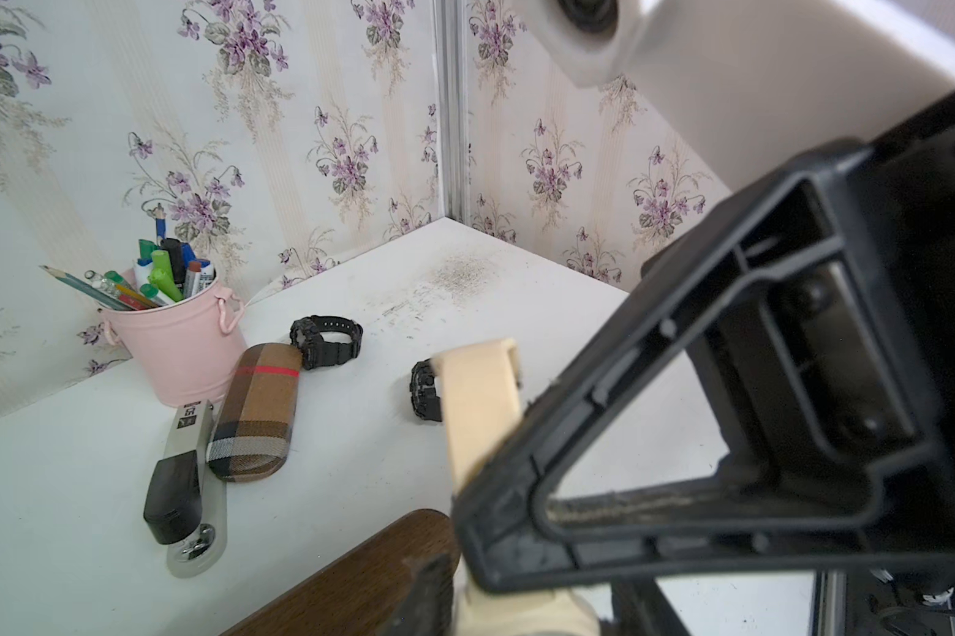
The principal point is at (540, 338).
Position of the plaid cylinder w.r.t. the fingertips, camera axes x forward, y left, z up, in cm.
(27.4, 25.5, -3.4)
What translation, in cm, carries the fingertip point onto the black watch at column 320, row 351? Express it along the camera axes: x forward, y left, z up.
(36.7, 24.1, 3.6)
